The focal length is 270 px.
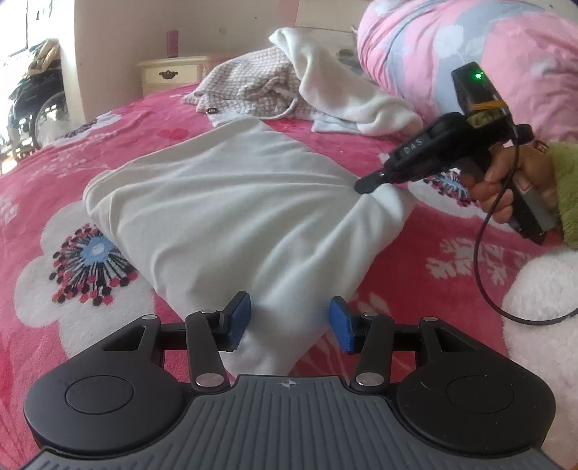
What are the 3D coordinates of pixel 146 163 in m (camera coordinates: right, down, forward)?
(-0.157, -0.082, 0.260)

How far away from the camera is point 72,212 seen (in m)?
0.266

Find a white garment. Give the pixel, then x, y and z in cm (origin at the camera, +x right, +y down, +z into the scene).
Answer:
(231, 195), at (-4.9, -3.5, 22.0)

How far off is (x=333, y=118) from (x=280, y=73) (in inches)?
6.14

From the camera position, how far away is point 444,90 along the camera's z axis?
458mm

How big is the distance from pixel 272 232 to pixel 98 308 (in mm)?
160

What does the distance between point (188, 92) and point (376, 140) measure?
557 millimetres

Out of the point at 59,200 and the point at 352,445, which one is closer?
the point at 352,445

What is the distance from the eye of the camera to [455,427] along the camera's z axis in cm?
4.1

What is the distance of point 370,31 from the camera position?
2.237 ft

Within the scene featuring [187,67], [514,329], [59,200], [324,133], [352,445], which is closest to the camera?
[352,445]

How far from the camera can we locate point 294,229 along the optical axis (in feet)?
0.663

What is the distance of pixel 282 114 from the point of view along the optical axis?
0.523 m

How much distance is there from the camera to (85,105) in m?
1.060

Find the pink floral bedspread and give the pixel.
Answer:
(54, 217)

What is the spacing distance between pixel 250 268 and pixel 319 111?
45.7 cm

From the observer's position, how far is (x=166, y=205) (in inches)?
7.79

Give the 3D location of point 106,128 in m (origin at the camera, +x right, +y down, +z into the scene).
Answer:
(-0.419, -0.251, 0.477)

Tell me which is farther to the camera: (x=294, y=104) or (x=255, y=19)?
(x=255, y=19)

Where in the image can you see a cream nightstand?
(173,74)
